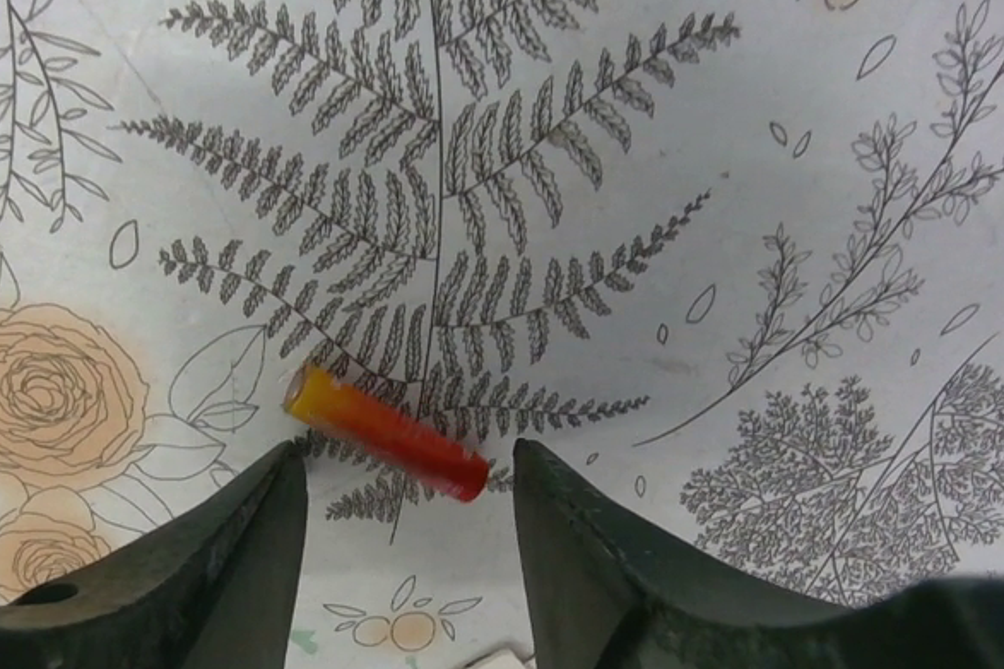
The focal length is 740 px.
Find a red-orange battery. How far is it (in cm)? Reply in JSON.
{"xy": [327, 402], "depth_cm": 14.0}
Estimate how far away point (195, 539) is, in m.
0.091
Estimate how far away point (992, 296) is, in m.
0.154
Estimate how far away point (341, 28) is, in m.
0.116
